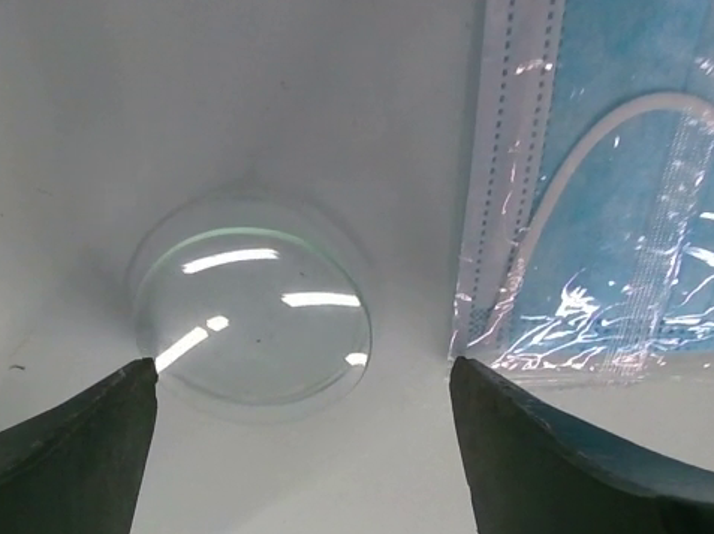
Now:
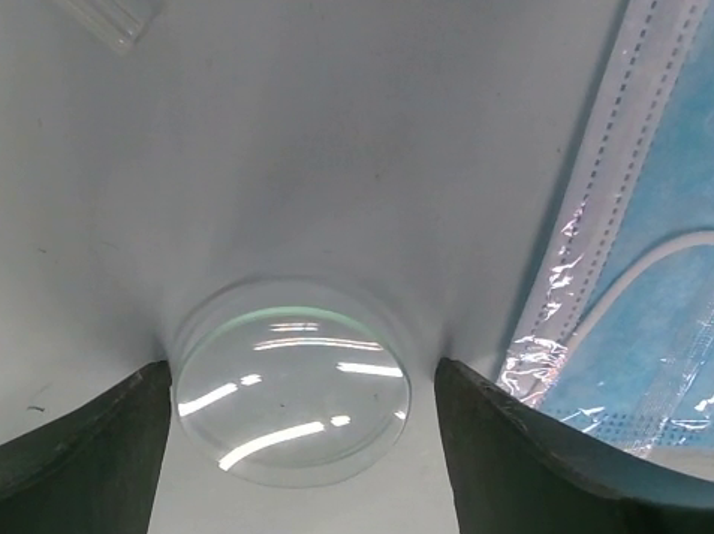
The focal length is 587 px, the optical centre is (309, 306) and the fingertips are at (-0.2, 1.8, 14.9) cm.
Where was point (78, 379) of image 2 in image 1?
[51, 333]
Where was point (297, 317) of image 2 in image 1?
[242, 243]
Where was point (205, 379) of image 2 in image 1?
[173, 323]
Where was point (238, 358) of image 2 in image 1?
[200, 300]
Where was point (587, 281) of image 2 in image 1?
[529, 169]
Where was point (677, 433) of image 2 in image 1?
[674, 334]
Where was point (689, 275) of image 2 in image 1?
[645, 149]
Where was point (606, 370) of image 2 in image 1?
[576, 269]
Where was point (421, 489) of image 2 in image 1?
[407, 421]
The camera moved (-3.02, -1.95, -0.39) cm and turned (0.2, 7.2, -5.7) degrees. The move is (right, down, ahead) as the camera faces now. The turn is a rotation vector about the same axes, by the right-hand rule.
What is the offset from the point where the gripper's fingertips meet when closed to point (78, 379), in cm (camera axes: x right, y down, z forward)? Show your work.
Match in image 1: (51, 333)
Lens distortion: small
With the camera's turn undone = (51, 333) rotated by (-0.2, -7.2, 5.7) degrees = (-44, 306)
Parallax in x = -44 - 78 = -122 px
Pixels from centre = -44 - 309 = -353 px
Depth = (focal length × move right - pixels from centre × move ahead) / parallax = (587 × (-3.02) - (-353) × (-0.39)) / (-122) = (-1772.74 - 137.67) / (-122) = -1910.41 / (-122) = 15.7 cm
Right of the camera = (x - centre x) × depth / focal length = (78 - 309) × 15.7 / 587 = -6.2 cm
Down from the camera = (y - centre y) × depth / focal length = (379 - 306) × 15.7 / 587 = 2.0 cm
Offset = (right, down, depth) - fingertips = (-6.2, 2.0, 15.7) - (-0.2, 1.8, 14.9) = (-6.0, 0.2, 0.8) cm
Between the fingers? no
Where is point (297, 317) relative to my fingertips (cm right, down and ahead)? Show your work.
Match in image 1: (242, 243)
Lens distortion: small
With the camera's turn undone = (242, 243) rotated by (-0.2, -7.2, 5.7) degrees = (173, 234)
Parallax in x = 173 - 297 = -124 px
Pixels from centre = 173 - 309 = -136 px
Depth = (focal length × move right - pixels from centre × move ahead) / parallax = (587 × (-3.02) - (-136) × (-0.39)) / (-124) = (-1772.74 - 53.04) / (-124) = -1825.78 / (-124) = 14.7 cm
Right of the camera = (x - centre x) × depth / focal length = (297 - 309) × 14.7 / 587 = -0.3 cm
Down from the camera = (y - centre y) × depth / focal length = (317 - 306) × 14.7 / 587 = 0.3 cm
Offset = (right, down, depth) - fingertips = (-0.3, 0.3, 14.7) - (-0.2, 1.8, 14.9) = (-0.1, -1.5, -0.2) cm
Between the fingers? maybe
